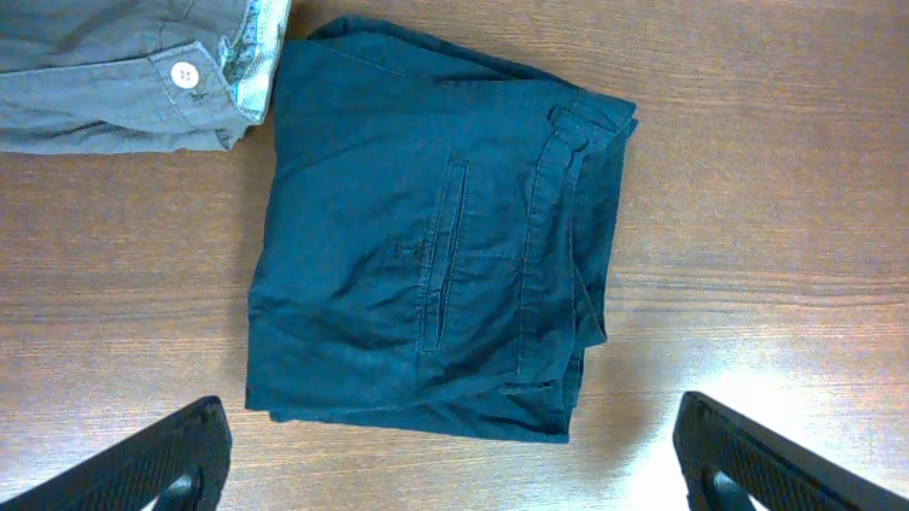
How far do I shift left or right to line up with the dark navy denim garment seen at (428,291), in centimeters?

1.9 cm left

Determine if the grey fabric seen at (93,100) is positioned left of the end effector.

yep

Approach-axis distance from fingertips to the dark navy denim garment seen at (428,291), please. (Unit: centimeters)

about 21.1 cm

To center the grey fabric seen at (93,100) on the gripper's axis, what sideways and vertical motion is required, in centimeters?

21.9 cm left / 3.6 cm up

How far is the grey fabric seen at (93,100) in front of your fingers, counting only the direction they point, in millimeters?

about 217 mm

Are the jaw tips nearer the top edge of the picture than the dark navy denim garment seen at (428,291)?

nope

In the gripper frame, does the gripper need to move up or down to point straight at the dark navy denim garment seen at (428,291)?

down

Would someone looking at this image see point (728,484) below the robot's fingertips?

yep

